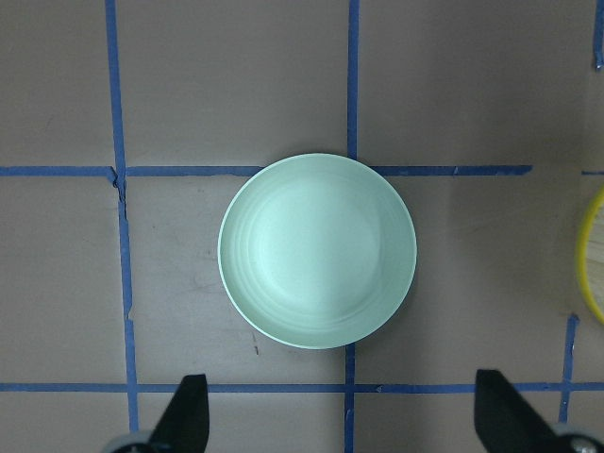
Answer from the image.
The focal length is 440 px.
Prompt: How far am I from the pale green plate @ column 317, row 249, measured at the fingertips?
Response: The pale green plate @ column 317, row 249 is 0.302 meters away.

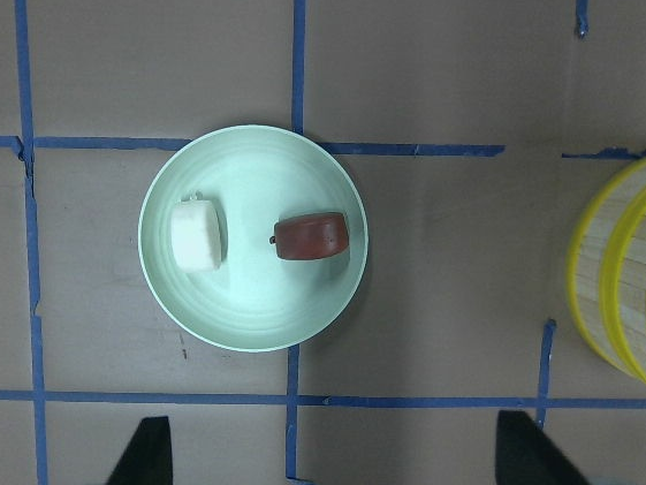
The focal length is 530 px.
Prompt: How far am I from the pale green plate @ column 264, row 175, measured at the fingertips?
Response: The pale green plate @ column 264, row 175 is 0.336 meters away.

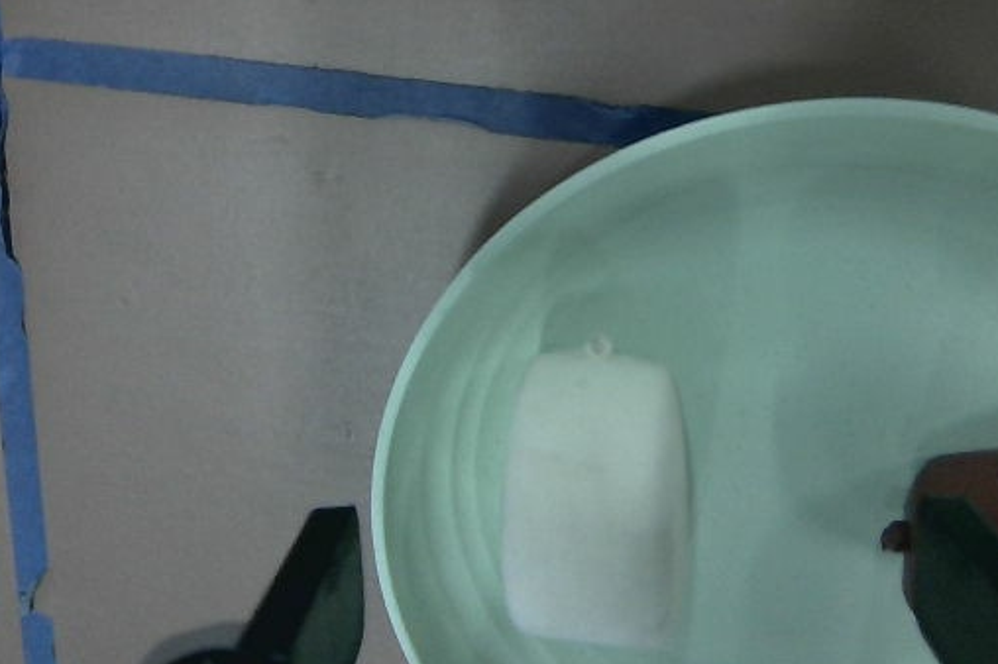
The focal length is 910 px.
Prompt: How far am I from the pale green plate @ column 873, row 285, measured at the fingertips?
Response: The pale green plate @ column 873, row 285 is 0.077 meters away.

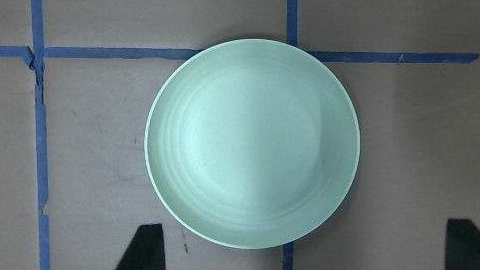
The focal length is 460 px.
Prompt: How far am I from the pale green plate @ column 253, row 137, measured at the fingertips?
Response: The pale green plate @ column 253, row 137 is 0.290 meters away.

